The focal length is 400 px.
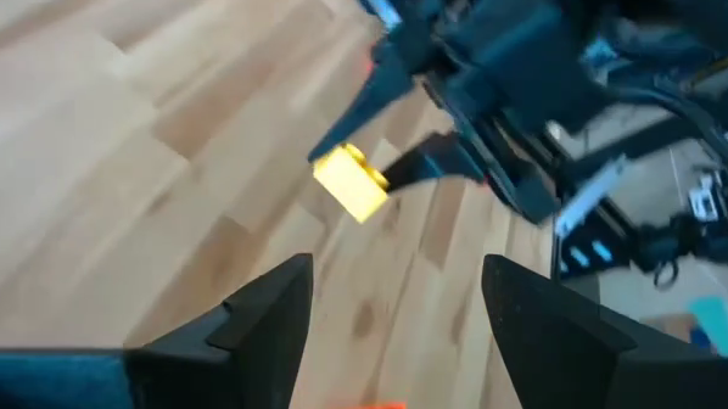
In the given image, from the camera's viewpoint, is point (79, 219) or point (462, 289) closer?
point (79, 219)

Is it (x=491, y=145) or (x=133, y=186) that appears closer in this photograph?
(x=491, y=145)

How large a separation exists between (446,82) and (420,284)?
0.25 meters

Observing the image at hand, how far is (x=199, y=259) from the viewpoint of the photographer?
29.0 cm

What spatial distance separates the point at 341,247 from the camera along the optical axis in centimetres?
36.6

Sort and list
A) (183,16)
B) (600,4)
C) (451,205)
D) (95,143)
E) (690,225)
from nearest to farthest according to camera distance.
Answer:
(600,4) < (95,143) < (183,16) < (451,205) < (690,225)

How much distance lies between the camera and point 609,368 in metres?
0.06

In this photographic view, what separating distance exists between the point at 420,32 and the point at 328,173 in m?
0.09

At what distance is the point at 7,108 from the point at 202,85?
0.436 ft

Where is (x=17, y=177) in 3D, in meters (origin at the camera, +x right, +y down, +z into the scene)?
(-0.216, -0.017, 0.247)

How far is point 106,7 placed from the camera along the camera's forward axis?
1.052 feet

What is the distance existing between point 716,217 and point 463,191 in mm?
460

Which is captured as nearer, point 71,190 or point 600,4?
point 600,4

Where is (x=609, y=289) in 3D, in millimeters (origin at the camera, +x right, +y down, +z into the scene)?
(1636, 564, 2585)

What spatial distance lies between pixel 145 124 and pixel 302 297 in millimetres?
275

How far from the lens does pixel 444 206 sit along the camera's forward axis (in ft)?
1.55

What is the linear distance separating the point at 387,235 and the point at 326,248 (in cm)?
7.6

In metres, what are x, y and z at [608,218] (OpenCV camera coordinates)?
(0.432, 0.025, 0.686)

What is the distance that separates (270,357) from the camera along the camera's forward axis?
0.07 m

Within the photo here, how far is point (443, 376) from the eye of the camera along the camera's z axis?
37.7cm

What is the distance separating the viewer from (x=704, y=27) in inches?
5.96

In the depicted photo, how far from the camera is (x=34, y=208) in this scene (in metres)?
0.24

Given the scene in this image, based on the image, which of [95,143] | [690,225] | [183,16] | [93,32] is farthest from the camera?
[690,225]
